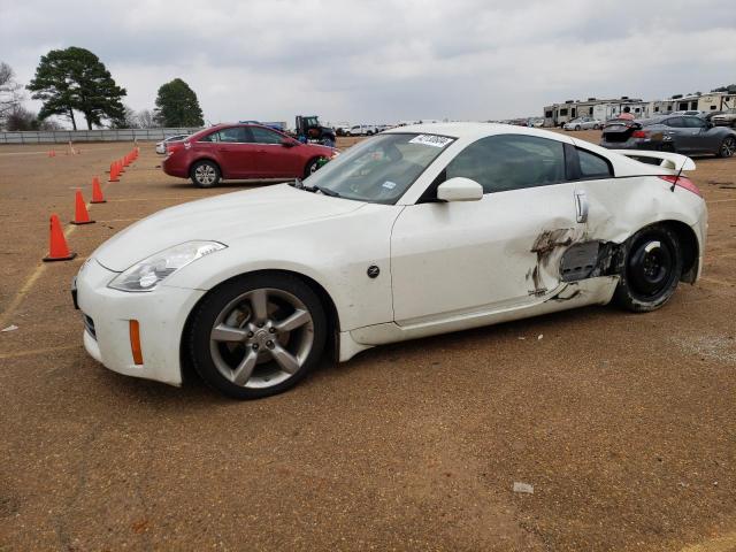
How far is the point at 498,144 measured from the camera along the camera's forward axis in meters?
3.82

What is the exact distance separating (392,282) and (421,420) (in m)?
0.81

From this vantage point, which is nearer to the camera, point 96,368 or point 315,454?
point 315,454

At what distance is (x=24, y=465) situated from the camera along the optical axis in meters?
2.63

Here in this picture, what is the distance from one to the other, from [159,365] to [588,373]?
2.42 m

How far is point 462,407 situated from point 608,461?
0.76 m

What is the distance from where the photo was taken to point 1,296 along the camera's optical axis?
518 cm

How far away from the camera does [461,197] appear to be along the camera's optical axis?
3387mm

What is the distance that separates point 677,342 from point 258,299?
2.78 m

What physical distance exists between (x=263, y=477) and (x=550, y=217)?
2.39 m

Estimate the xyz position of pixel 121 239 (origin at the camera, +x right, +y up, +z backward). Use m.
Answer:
(-1.49, 0.22, -3.53)

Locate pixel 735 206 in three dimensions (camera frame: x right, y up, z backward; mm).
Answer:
(5898, 1117, -9375)

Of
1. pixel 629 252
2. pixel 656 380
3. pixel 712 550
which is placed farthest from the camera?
pixel 629 252

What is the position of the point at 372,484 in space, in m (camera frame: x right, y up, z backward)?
(0.02, -0.88, -2.47)

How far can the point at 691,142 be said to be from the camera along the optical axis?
58.3ft

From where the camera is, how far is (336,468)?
8.47 ft

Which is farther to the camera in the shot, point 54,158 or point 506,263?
point 54,158

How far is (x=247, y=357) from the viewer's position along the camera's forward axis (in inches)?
123

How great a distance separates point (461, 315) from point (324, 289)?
93cm

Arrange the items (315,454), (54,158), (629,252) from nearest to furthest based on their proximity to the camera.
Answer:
(315,454)
(629,252)
(54,158)

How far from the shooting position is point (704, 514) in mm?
2254

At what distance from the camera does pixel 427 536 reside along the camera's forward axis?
217cm
